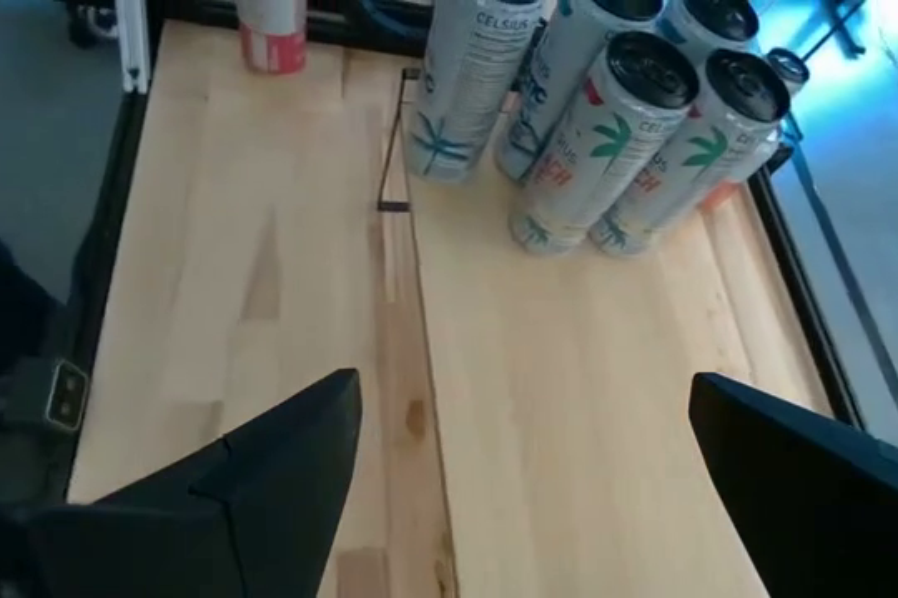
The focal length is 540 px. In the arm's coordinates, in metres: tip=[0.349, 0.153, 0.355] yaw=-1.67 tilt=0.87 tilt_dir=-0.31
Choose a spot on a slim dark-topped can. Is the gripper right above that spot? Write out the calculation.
Slim dark-topped can: at (705, 25)
Going straight down, the gripper lands at: (391, 529)
Offset right in the image ≈ 0.138 m
Offset up in the image ≈ 0.254 m
Image right, in the arm's axes = (cos(yaw), sin(yaw)) = (cos(-1.67), sin(-1.67)) = (-0.099, -0.995)
Image up, in the arm's axes = (-sin(yaw), cos(yaw)) = (0.995, -0.099)
Move = offset right * image right + offset up * image up = 0.138 * (-0.099, -0.995) + 0.254 * (0.995, -0.099) = (0.239, -0.162) m
Target = tip + move = (0.349, 0.153) + (0.239, -0.162) = (0.588, -0.009) m
Distance to move = sqrt(0.239^2 + (-0.162)^2) = 0.289 m
Lined up (within 0.02 m)? 0.289 >= 0.02, so no
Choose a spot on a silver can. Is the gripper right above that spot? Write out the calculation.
Silver can: at (481, 27)
Going straight down, the gripper lands at: (391, 529)
Offset right in the image ≈ 0.005 m
Offset up in the image ≈ 0.222 m
Image right, in the arm's axes = (cos(yaw), sin(yaw)) = (cos(-1.67), sin(-1.67)) = (-0.099, -0.995)
Image up, in the arm's axes = (-sin(yaw), cos(yaw)) = (0.995, -0.099)
Move = offset right * image right + offset up * image up = 0.005 * (-0.099, -0.995) + 0.222 * (0.995, -0.099) = (0.220, -0.027) m
Target = tip + move = (0.349, 0.153) + (0.220, -0.027) = (0.569, 0.126) m
Distance to move = sqrt(0.220^2 + (-0.027)^2) = 0.222 m
Lined up (within 0.02 m)? 0.222 >= 0.02, so no
